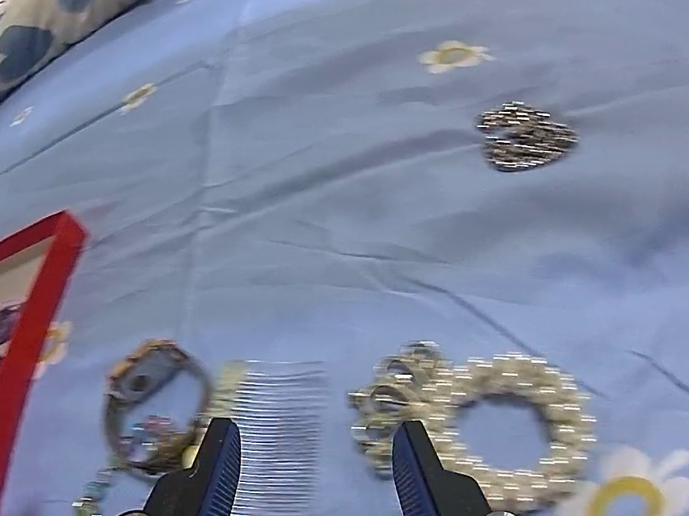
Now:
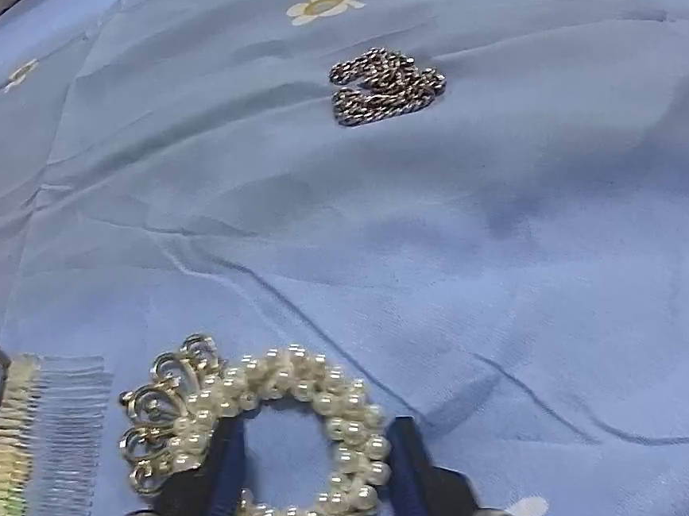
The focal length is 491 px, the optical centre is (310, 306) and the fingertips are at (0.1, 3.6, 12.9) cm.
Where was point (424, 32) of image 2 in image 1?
[554, 88]
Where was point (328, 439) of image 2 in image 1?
[545, 419]
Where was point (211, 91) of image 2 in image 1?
[369, 130]
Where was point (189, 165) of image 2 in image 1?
[365, 197]
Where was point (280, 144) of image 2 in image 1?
[450, 184]
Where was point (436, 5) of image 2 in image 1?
[559, 62]
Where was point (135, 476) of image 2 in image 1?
[371, 463]
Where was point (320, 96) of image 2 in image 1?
[473, 143]
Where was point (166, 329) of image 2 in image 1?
[376, 338]
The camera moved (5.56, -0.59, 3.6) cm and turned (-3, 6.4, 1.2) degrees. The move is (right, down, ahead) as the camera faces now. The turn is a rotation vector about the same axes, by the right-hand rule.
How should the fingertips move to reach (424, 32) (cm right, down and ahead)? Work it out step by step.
In image 1: (554, 88)
Lens distortion: too large to triangulate
Estimated depth: about 21.9 cm
Right of the camera: about 5.9 cm
Down from the camera: about -14.1 cm
Offset = (right, down, depth) - fingertips = (5.9, -14.1, 21.9) - (0.1, 3.6, 12.9) = (5.8, -17.7, 9.0) cm
Between the fingers? no
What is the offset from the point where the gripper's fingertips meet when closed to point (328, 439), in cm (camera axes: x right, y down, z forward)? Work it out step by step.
In image 1: (545, 419)
Lens distortion: too large to triangulate
Estimated depth: about 12.6 cm
Right of the camera = (x - centre x) * depth / focal length = (328 - 310) * 12.6 / 491 = 0.5 cm
Down from the camera = (y - centre y) * depth / focal length = (439 - 306) * 12.6 / 491 = 3.4 cm
Offset = (right, down, depth) - fingertips = (0.5, 3.4, 12.6) - (0.1, 3.6, 12.9) = (0.4, -0.2, -0.3) cm
Between the fingers? yes
